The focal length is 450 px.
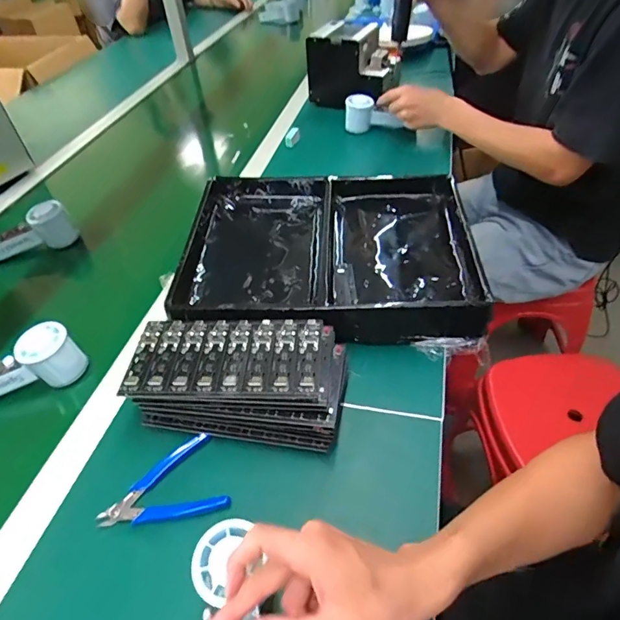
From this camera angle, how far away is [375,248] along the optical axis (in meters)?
0.62

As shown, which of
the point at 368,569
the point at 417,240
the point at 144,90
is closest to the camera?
the point at 368,569

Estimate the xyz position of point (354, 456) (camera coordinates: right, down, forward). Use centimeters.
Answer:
(4.4, 14.4, 44.6)

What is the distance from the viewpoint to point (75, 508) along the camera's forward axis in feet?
1.41

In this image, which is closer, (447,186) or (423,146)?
(447,186)

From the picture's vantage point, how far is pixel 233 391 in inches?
17.14

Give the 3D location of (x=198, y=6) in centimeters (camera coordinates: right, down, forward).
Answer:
(-53.7, -145.4, 216.8)

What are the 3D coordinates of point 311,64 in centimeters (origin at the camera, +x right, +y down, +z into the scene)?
(0.4, -57.1, 105.1)

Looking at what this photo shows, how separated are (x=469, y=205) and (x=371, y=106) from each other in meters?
0.33

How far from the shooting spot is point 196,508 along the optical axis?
411 millimetres

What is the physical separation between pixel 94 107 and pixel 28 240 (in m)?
1.10

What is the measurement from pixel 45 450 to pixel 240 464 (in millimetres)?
301

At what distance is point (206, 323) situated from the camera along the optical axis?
50.2 cm

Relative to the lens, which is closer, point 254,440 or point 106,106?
point 254,440

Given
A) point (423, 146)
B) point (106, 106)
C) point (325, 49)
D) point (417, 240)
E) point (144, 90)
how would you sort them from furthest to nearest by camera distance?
point (106, 106) → point (144, 90) → point (325, 49) → point (423, 146) → point (417, 240)

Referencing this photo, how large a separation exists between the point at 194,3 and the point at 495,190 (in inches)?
75.71

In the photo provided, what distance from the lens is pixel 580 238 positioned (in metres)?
0.98

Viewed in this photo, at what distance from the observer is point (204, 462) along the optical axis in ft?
1.48

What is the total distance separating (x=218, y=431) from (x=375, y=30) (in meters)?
0.99

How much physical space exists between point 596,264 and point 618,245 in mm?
138

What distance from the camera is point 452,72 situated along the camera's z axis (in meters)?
1.12

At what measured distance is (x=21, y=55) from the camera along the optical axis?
1821mm
